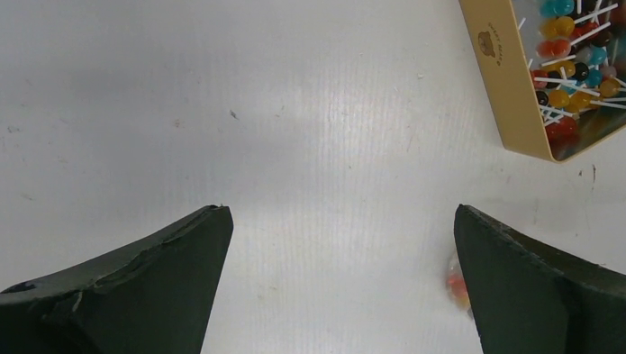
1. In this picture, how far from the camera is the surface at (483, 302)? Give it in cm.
11.5 cm
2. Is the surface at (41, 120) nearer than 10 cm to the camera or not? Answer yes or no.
No
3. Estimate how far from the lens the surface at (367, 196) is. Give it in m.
0.300 m
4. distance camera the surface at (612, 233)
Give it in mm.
364 mm
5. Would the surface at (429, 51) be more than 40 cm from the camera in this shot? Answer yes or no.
No
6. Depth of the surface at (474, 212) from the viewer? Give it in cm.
12.6 cm
